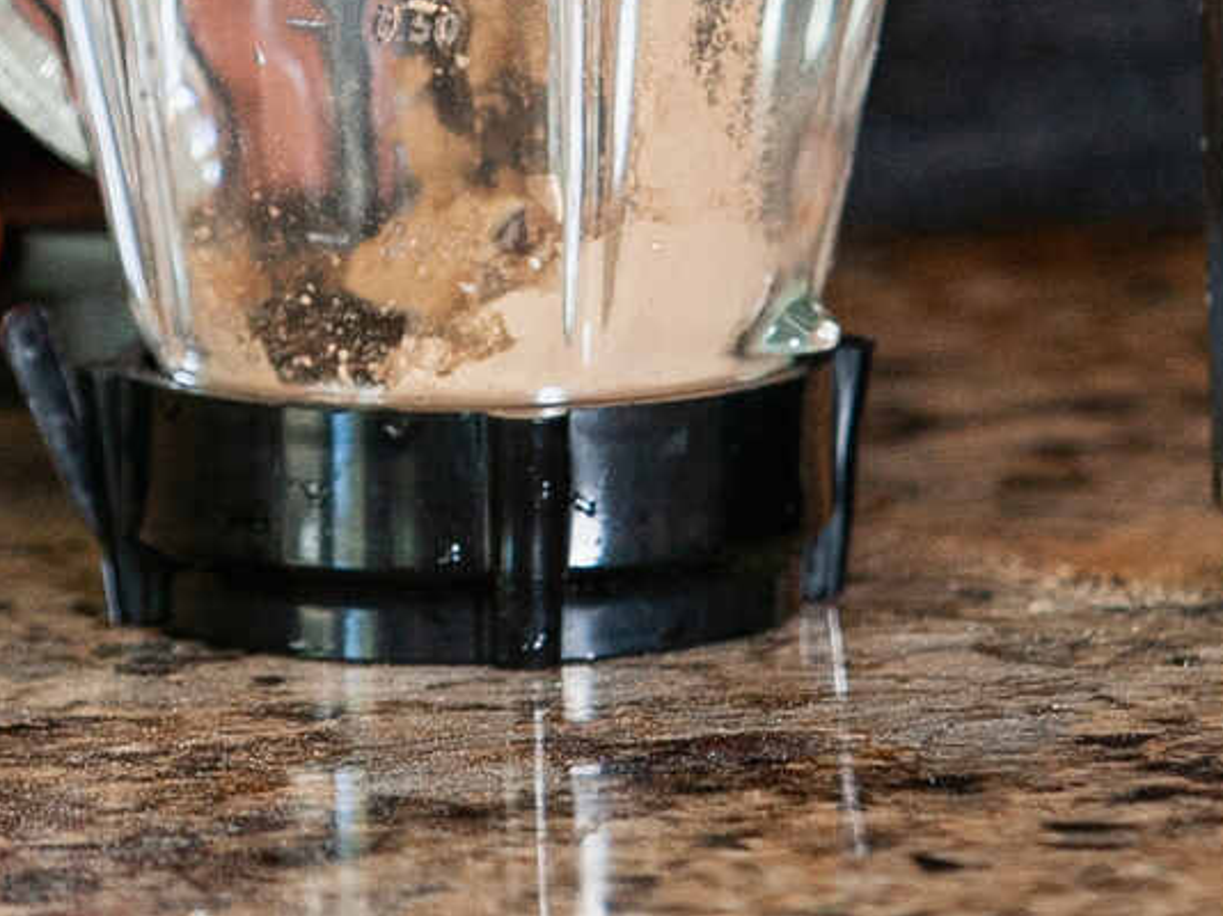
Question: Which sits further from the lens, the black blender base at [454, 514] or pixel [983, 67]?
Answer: Looks like pixel [983, 67].

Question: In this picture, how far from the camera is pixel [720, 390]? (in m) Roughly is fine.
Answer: Somewhere near 1.08 meters.

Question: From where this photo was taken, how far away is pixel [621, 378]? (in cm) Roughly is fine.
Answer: Depth: 109 centimeters.

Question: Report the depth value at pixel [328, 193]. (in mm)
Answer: Close to 1094 millimeters.

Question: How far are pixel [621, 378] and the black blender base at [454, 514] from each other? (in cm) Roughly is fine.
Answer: Just about 3 centimeters.

